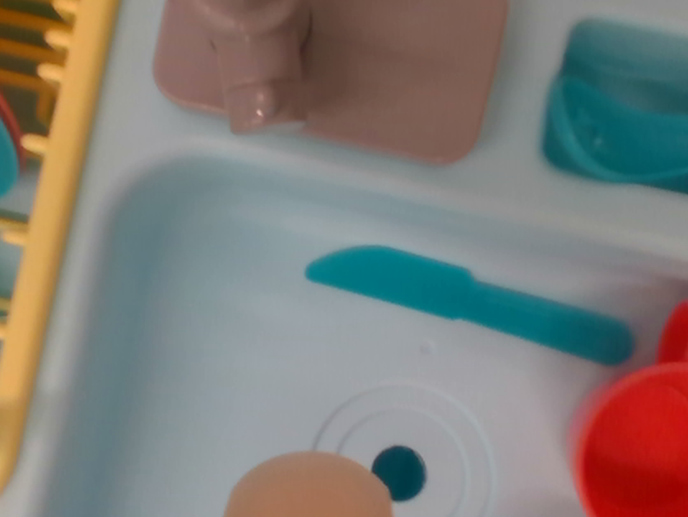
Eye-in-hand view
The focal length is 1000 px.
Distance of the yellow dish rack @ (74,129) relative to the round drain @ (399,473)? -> 15.4 centimeters
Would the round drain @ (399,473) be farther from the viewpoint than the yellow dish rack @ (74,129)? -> yes
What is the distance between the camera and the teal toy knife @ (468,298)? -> 32.7 centimeters
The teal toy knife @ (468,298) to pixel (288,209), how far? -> 6.5 centimeters
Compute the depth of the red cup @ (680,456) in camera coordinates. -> 32.5 centimeters
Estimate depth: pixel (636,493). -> 32.6 centimeters
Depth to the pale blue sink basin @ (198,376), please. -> 32.8 centimeters
